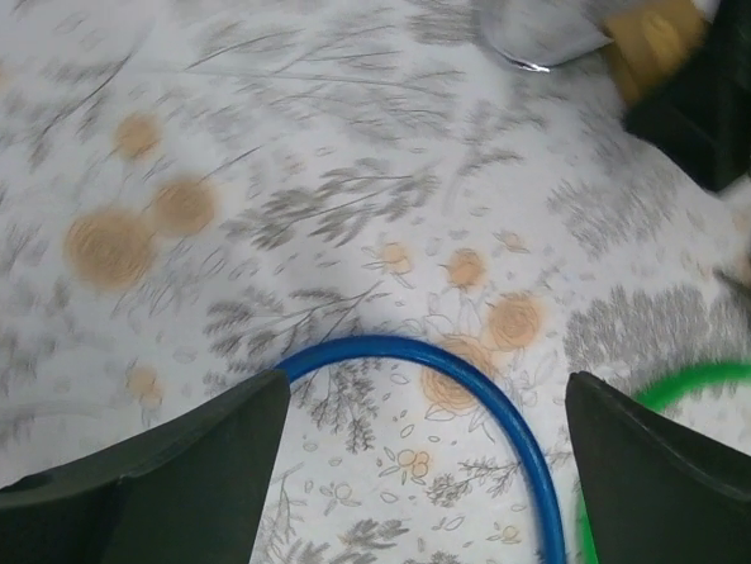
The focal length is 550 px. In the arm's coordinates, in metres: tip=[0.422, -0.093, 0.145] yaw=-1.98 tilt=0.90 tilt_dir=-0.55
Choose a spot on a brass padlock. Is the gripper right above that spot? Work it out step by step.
Brass padlock: pixel (657, 32)
Spot straight below the gripper: (387, 350)
Offset right in the image ≈ 0.127 m
Offset up in the image ≈ 0.155 m
Image right, in the arm's axes = (cos(yaw), sin(yaw)) = (cos(-1.98), sin(-1.98)) = (-0.398, -0.917)
Image up, in the arm's axes = (-sin(yaw), cos(yaw)) = (0.917, -0.398)
Move = offset right · image right + offset up · image up = 0.127 · (-0.398, -0.917) + 0.155 · (0.917, -0.398) = (0.092, -0.178) m
New position = tip + move = (0.422, -0.093) + (0.092, -0.178) = (0.514, -0.271) m
Distance to move = √(0.092² + (-0.178)²) = 0.200 m
Lined up (within 0.02 m)? 0.200 ≥ 0.02, so no
